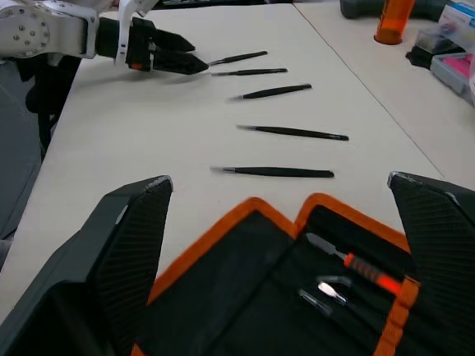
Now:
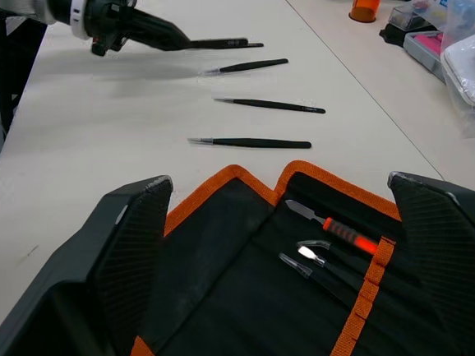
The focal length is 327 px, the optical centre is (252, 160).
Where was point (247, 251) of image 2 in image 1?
[266, 287]
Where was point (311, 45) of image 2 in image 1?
[335, 70]
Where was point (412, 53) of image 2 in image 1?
[439, 75]
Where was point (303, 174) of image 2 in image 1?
[324, 208]
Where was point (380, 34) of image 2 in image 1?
[407, 56]
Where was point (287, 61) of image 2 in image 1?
[310, 86]
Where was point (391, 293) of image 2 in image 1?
[415, 337]
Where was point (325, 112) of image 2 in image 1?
[348, 139]
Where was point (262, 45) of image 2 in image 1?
[286, 70]
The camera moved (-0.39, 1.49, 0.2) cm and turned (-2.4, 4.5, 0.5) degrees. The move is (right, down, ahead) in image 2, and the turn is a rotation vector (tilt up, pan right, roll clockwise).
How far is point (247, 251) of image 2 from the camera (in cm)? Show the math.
Match in image 1: (266, 287)
Lens distortion: small
Corrected for the turn = (266, 287) rotated by (2.4, -4.5, -0.5) degrees = (241, 271)
Shift in y = 271 - 251 = 20 px
Pixels from centre = 271 - 160 = 111 px
Depth = (focal length * move down - pixels from centre * move ahead) / shift = (327 * 1.49 - 111 * 0.2) / 20 = (487.23 - 22.2) / 20 = 465.03 / 20 = 23.3 cm
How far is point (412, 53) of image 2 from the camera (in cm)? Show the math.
Match in image 1: (439, 75)
Lens distortion: small
Corrected for the turn = (439, 75) rotated by (2.4, -4.5, -0.5) degrees = (407, 62)
Shift in y = 62 - 53 = 9 px, too small to triangulate
Depth ~ 47.6 cm
